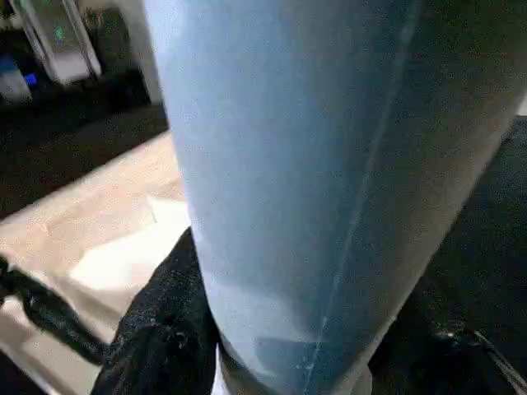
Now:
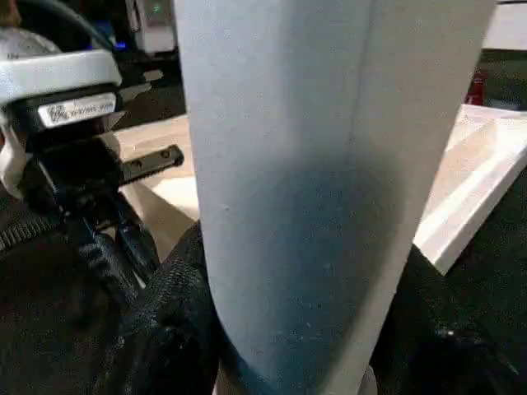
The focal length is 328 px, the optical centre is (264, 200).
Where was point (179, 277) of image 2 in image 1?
on the gripper
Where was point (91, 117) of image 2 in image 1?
out of view
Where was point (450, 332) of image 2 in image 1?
on the gripper
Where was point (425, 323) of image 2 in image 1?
on the gripper
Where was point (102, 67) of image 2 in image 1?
out of view
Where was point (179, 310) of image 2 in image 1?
on the gripper
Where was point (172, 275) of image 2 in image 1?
on the gripper
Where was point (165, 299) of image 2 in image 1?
on the gripper
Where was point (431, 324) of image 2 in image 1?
on the gripper
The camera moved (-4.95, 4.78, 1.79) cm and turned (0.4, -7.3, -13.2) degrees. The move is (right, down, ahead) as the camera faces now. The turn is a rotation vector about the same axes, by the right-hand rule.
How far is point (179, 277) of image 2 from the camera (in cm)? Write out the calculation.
Match in image 1: it moves with the camera, so can't triangulate
Depth ≈ 7.3 cm
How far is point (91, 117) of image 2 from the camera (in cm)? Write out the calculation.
Match in image 1: out of view, so can't triangulate
Depth ≈ 15.6 cm
